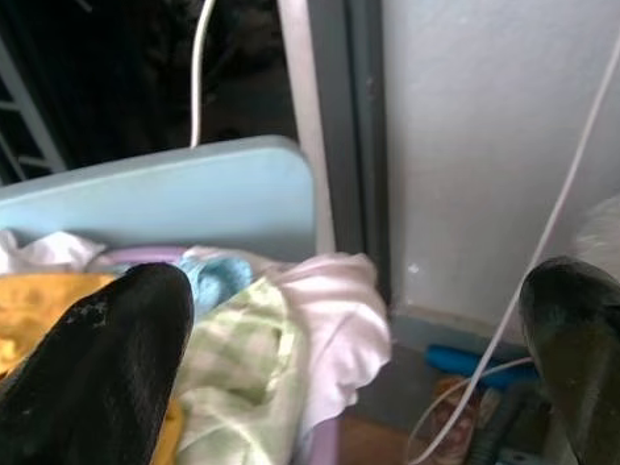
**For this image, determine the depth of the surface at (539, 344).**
9.4 cm.

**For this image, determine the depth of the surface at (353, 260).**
30.0 cm.

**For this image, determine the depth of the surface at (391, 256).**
90.3 cm.

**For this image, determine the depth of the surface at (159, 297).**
8.7 cm.

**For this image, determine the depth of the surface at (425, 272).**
90.2 cm.

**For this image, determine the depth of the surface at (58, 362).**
6.5 cm.

